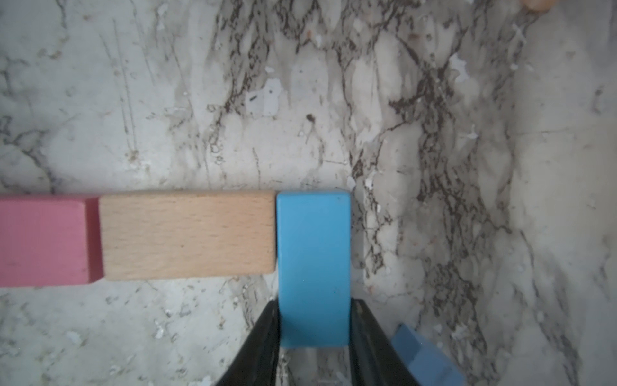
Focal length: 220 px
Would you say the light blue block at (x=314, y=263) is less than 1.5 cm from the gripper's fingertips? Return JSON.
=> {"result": false}
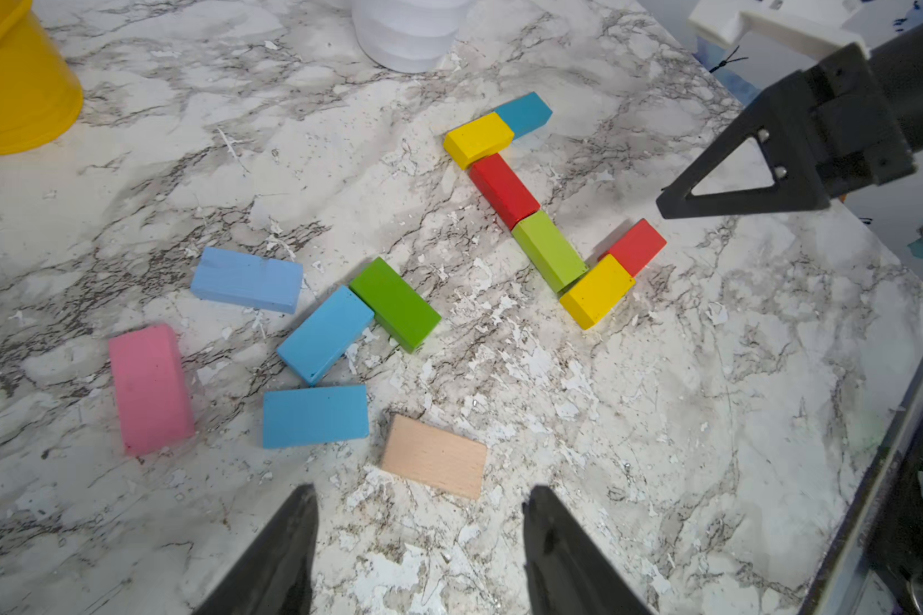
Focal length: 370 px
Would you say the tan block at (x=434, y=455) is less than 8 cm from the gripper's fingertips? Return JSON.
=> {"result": false}
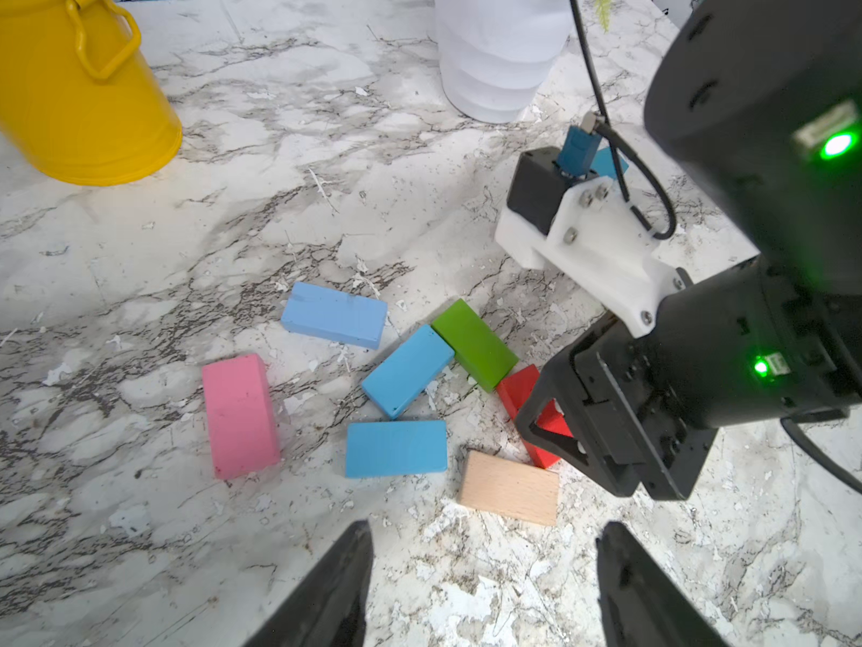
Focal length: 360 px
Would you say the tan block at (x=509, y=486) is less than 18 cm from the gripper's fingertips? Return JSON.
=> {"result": true}
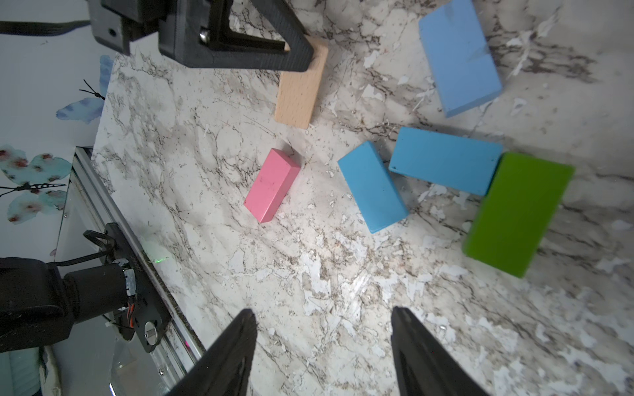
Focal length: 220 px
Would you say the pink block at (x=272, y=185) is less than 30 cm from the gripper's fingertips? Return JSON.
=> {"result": true}
